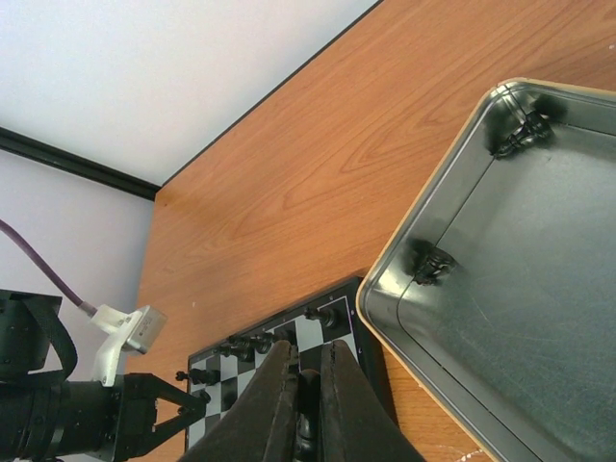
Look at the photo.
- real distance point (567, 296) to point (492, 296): 4.3 centimeters
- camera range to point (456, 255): 27.8 centimeters
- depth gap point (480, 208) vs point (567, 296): 5.5 centimeters
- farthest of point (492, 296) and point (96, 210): point (96, 210)
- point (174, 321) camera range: 57.1 centimeters
